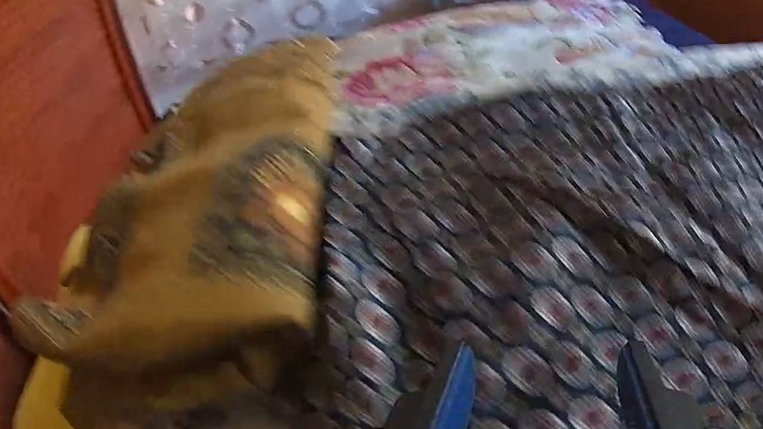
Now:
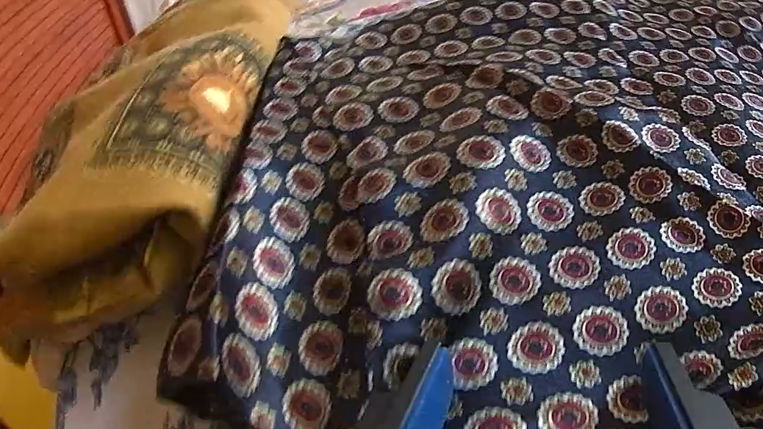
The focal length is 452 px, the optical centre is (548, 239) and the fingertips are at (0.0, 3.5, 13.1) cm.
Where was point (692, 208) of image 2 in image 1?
[701, 296]
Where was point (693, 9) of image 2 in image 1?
[695, 95]
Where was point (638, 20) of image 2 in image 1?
[648, 112]
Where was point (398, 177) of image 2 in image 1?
[467, 283]
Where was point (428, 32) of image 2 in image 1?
[468, 136]
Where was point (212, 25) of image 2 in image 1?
[261, 120]
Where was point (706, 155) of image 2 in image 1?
[711, 247]
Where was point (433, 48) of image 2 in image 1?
[477, 156]
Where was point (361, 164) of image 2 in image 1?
[433, 272]
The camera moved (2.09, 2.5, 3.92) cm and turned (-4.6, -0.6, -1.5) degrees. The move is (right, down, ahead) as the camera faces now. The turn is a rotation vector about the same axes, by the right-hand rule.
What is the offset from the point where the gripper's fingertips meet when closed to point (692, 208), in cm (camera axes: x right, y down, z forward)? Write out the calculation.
Match in image 1: (701, 296)
Lens distortion: too large to triangulate
Depth ≈ 14.7 cm
Right of the camera = (x − centre x) × depth ÷ focal length = (692 − 548) × 14.7 ÷ 452 = 4.7 cm
Down from the camera = (y − centre y) × depth ÷ focal length = (208 − 239) × 14.7 ÷ 452 = -1.0 cm
From the fingertips = (right, down, depth) − fingertips = (4.7, -1.0, 14.7) − (0.0, 3.5, 13.1) = (4.7, -4.5, 1.6) cm
If I closed now, would that point be between the fingertips? no
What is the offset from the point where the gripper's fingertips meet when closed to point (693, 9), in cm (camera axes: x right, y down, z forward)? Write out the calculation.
Match in image 1: (695, 95)
Lens distortion: too large to triangulate
Depth ≈ 24.2 cm
Right of the camera ≈ 8.9 cm
Down from the camera ≈ -14.2 cm
From the fingertips = (right, down, depth) − fingertips = (8.9, -14.2, 24.2) − (0.0, 3.5, 13.1) = (8.9, -17.7, 11.1) cm
If I closed now, would that point be between the fingertips? no
